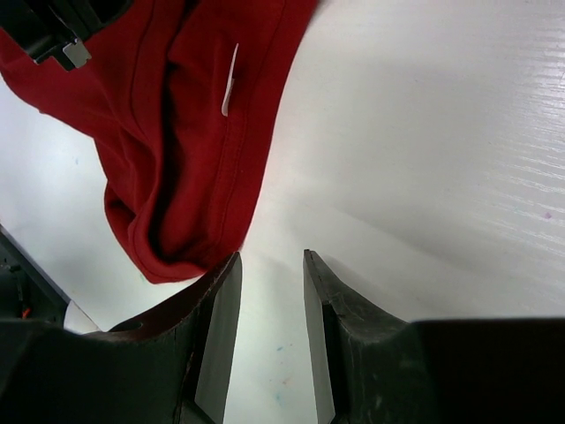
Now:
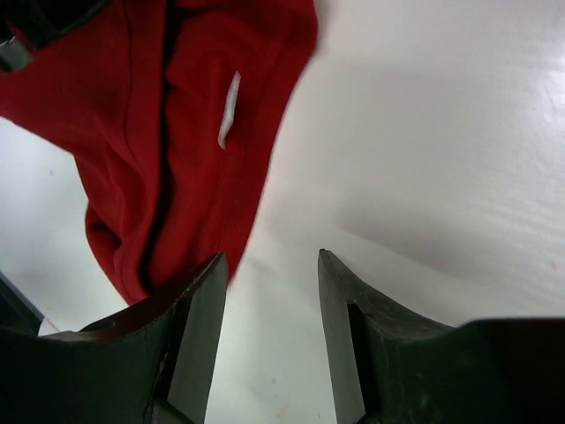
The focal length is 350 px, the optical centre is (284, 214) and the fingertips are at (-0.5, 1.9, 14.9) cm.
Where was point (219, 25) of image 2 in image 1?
[220, 3]
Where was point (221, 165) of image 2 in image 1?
[225, 134]
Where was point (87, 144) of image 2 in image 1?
[105, 126]
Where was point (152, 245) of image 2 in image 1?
[162, 214]
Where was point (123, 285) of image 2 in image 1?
[136, 253]
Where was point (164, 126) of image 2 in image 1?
[168, 99]
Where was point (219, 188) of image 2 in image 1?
[223, 160]
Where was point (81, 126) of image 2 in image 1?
[98, 108]
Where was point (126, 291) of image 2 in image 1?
[139, 257]
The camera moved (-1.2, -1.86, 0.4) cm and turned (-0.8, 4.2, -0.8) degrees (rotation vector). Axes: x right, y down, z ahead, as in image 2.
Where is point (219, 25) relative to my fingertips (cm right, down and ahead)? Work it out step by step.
In image 1: (220, 3)
Lens distortion: small
Corrected for the turn = (220, 3) rotated by (0.8, -4.2, 0.8) degrees = (195, -8)
Disparity in y = -8 - 25 = -33 px
Pixels from centre = -8 - 214 = -222 px
Depth = (focal length * move down - pixels from centre * move ahead) / disparity = (350 * (-1.86) - (-222) * 0.4) / (-33) = (-651 - (-88.8)) / (-33) = -562.2 / (-33) = 17.0 cm
Right of the camera = (x - centre x) * depth / focal length = (219 - 284) * 17.0 / 350 = -3.2 cm
Down from the camera = (y - centre y) * depth / focal length = (25 - 214) * 17.0 / 350 = -9.2 cm
Offset = (right, down, depth) - fingertips = (-3.2, -9.2, 17.0) - (-0.5, 1.9, 14.9) = (-2.7, -11.1, 2.1) cm
Between the fingers? no
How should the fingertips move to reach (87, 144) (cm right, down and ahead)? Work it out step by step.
In image 1: (105, 126)
Lens distortion: small
Corrected for the turn = (105, 126) rotated by (0.8, -4.2, 0.8) degrees = (72, 114)
Disparity in y = 114 - 144 = -30 px
Pixels from centre = 114 - 214 = -100 px
Depth = (focal length * move down - pixels from centre * move ahead) / disparity = (350 * (-1.86) - (-100) * 0.4) / (-30) = (-651 - (-40)) / (-30) = -611 / (-30) = 20.4 cm
Right of the camera = (x - centre x) * depth / focal length = (87 - 284) * 20.4 / 350 = -11.5 cm
Down from the camera = (y - centre y) * depth / focal length = (144 - 214) * 20.4 / 350 = -4.1 cm
Offset = (right, down, depth) - fingertips = (-11.5, -4.1, 20.4) - (-0.5, 1.9, 14.9) = (-11.0, -6.0, 5.5) cm
Between the fingers? no
